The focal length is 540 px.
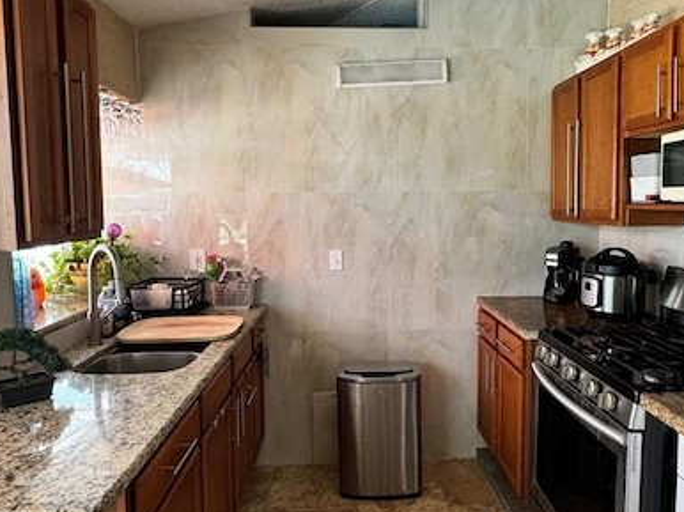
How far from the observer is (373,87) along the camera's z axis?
3023 millimetres

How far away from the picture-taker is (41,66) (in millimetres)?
1537

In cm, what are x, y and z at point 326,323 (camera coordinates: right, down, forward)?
(-8, 38, 315)

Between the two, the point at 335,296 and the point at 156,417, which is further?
the point at 335,296

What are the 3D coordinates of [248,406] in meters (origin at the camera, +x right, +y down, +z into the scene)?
(-0.45, 0.73, 2.70)

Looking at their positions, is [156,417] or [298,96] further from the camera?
[298,96]

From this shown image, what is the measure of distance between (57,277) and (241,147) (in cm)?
115

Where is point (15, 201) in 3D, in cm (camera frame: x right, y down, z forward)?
(-83, -14, 142)

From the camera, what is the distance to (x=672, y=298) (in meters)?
2.26

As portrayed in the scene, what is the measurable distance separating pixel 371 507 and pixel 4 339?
1902 millimetres

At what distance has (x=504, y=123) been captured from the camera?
304cm

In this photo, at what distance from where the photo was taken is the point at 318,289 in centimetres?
313

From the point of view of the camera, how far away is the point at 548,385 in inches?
83.6

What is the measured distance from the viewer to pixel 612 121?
7.56ft

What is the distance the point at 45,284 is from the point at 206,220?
85 cm

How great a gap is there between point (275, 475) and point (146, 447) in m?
1.94

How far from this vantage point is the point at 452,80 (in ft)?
9.89

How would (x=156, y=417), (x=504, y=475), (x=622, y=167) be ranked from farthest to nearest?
(x=504, y=475)
(x=622, y=167)
(x=156, y=417)

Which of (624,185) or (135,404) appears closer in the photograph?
(135,404)

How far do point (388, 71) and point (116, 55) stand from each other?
142 cm

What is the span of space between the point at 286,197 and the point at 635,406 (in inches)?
82.0

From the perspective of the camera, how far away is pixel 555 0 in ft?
9.72

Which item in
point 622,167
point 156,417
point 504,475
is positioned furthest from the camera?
point 504,475
